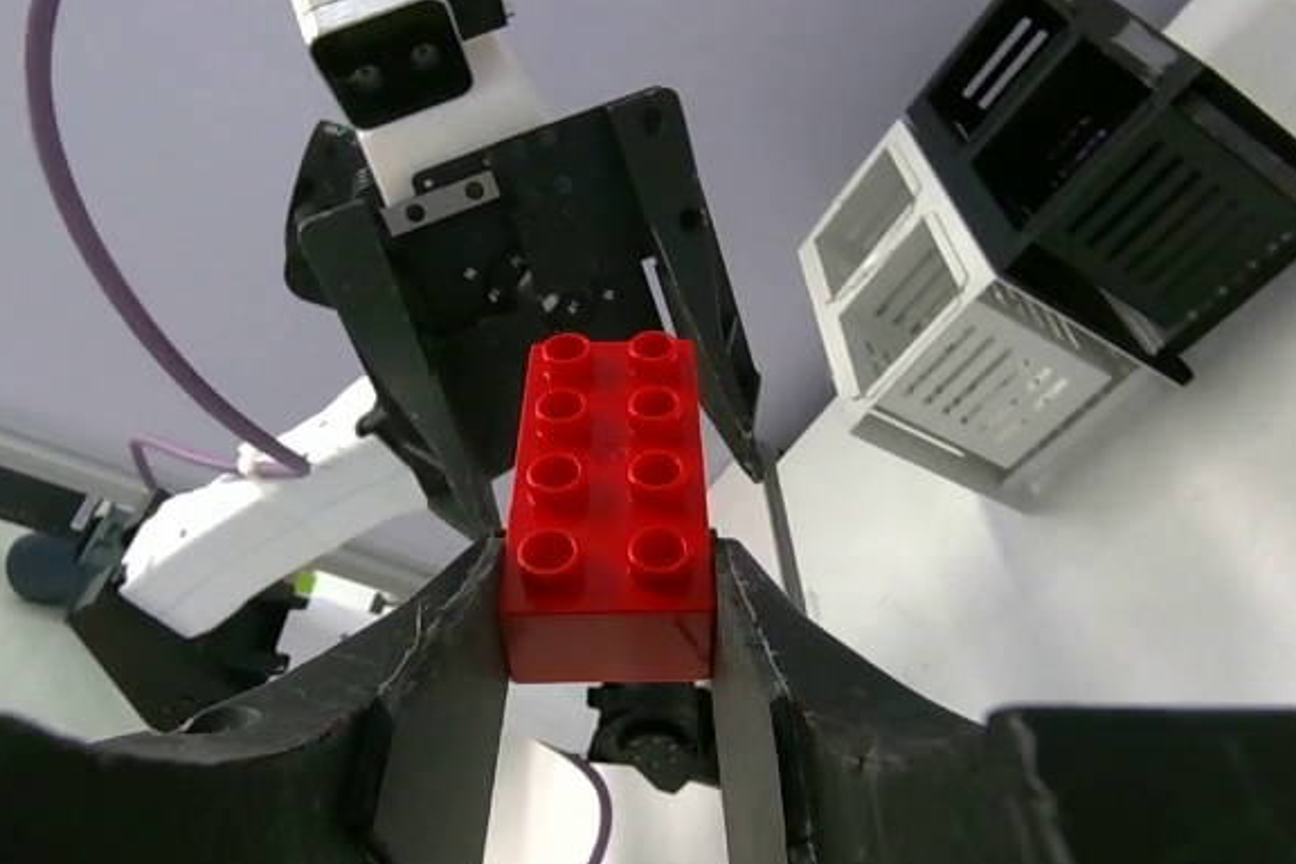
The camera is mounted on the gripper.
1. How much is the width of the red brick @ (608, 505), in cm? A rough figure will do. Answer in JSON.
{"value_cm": 3}
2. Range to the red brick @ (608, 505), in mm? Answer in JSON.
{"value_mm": 139}
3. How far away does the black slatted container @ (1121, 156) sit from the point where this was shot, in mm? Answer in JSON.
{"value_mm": 365}
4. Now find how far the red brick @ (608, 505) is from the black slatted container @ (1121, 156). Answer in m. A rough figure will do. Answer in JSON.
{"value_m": 0.33}
